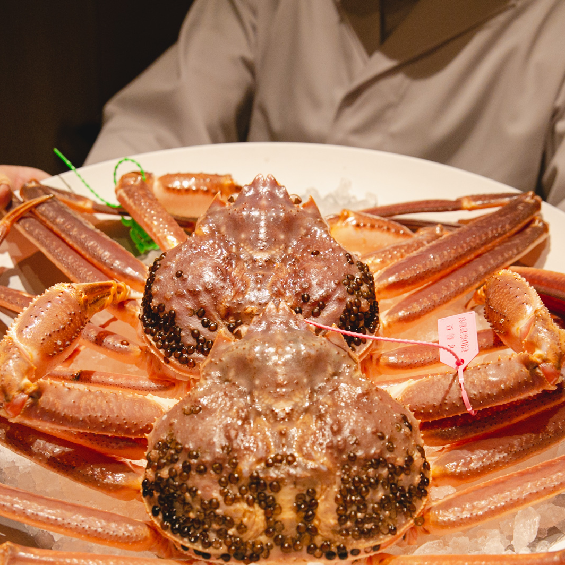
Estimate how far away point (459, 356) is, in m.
0.621
